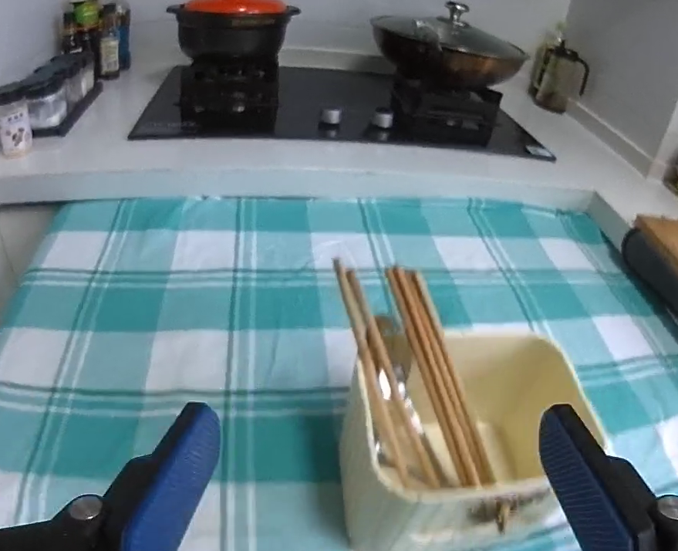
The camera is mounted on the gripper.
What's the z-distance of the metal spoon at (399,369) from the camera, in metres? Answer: Roughly 0.33 m from the viewpoint.
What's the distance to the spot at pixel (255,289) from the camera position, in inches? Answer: Maybe 21 in.
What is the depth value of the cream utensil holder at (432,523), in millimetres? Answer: Estimated at 263 mm.
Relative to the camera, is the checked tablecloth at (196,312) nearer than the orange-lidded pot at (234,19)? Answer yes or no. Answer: yes
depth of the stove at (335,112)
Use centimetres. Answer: Roughly 75 cm.
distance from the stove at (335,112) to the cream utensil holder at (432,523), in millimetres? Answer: 649 mm or so.
